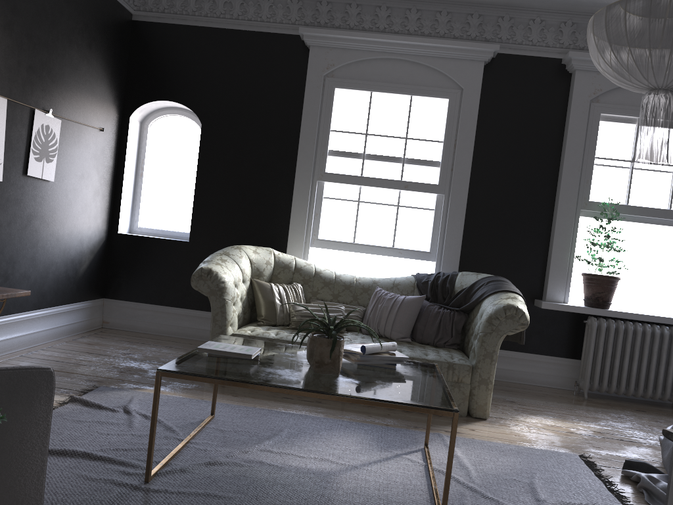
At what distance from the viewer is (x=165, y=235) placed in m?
6.85

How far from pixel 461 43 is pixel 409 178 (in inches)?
57.4

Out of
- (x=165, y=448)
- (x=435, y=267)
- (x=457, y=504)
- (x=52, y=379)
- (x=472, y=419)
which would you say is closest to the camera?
(x=52, y=379)

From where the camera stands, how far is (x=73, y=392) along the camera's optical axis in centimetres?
412

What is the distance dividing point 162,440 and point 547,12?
551 centimetres

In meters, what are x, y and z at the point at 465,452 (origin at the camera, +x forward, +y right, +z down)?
(3.80, 0.84, 1.23)

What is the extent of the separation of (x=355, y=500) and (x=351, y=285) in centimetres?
300

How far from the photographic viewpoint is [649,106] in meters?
2.98

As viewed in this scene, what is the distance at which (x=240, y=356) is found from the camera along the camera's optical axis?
3.13m

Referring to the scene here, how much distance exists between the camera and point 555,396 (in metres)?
5.79

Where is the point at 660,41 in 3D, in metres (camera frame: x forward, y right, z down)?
(2.74, 1.52, -1.05)

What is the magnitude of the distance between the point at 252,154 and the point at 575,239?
3560 millimetres

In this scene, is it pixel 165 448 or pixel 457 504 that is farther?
pixel 165 448

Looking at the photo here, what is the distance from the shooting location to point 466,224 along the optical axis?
6.26 metres

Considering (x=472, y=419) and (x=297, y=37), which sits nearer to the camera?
(x=472, y=419)

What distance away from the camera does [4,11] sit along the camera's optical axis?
446 centimetres

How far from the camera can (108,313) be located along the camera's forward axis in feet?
21.7

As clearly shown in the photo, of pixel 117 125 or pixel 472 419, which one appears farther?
pixel 117 125

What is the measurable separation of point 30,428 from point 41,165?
4062 millimetres

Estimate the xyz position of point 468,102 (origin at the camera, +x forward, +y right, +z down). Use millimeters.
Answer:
(6091, 1384, -1685)

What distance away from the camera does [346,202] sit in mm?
6334

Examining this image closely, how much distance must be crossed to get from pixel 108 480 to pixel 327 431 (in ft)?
5.00

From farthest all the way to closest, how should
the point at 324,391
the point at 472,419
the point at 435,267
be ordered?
the point at 435,267 → the point at 472,419 → the point at 324,391
